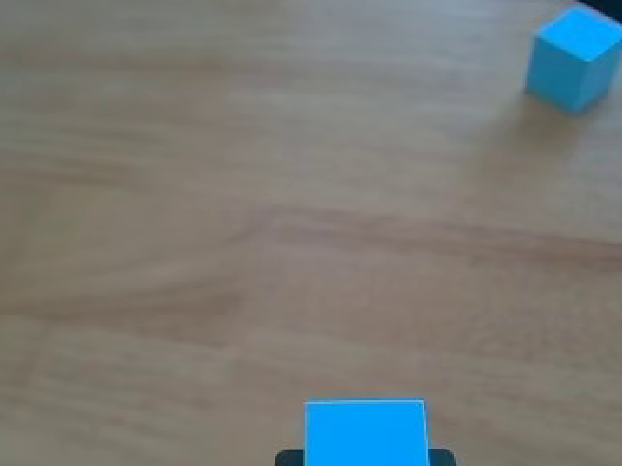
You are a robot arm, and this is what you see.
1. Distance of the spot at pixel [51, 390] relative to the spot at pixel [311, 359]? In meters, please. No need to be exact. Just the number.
0.10
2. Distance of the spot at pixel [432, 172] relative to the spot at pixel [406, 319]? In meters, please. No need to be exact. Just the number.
0.08
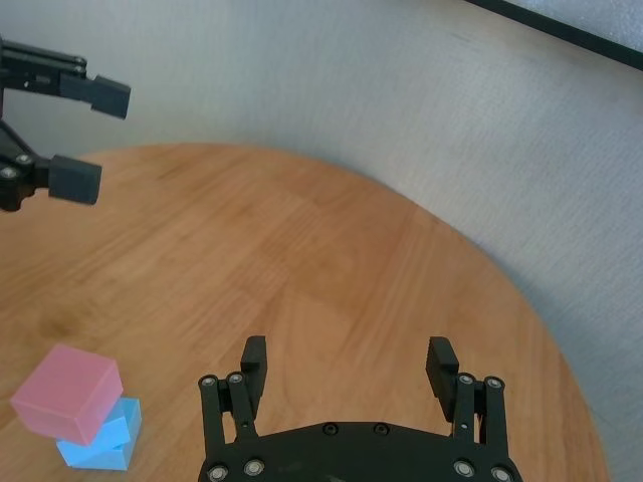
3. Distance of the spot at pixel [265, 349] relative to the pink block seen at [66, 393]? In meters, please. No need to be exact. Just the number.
0.10
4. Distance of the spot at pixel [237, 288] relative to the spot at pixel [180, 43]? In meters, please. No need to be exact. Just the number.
0.56
